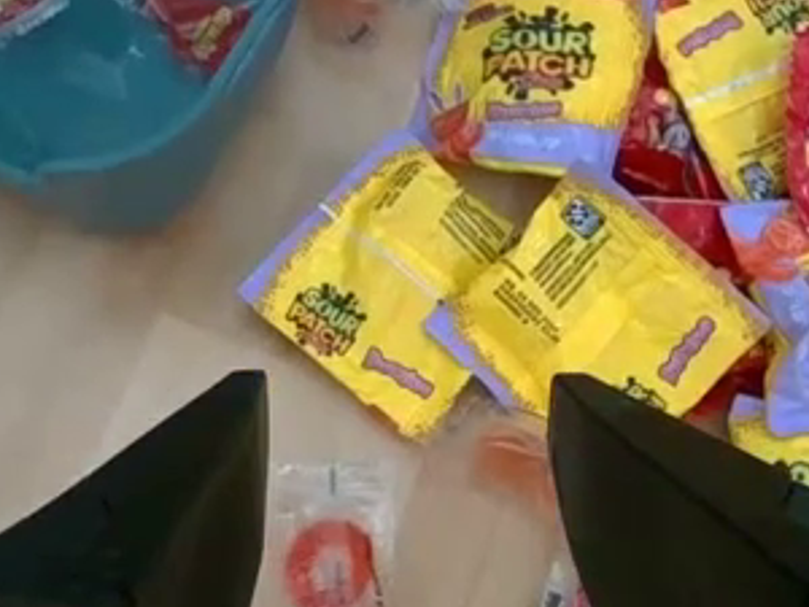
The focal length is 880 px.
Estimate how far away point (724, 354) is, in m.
0.269
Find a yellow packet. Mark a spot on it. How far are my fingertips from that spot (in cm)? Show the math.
Where the fingertips would meet: at (428, 410), depth ≈ 11.0 cm
Yellow packet: at (397, 238), depth ≈ 28.1 cm
Forward = object depth − fingertip depth = 28.1 − 11.0 = 17.1 cm
Right of the fingertips ≈ 0.6 cm
Down from the fingertips ≈ -2.5 cm
Distance = √(forward² + right² + down²) = √(17.1² + 0.6² + (-2.5)²) = 17.3 cm
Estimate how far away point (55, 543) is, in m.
0.064
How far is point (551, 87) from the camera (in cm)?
29.4
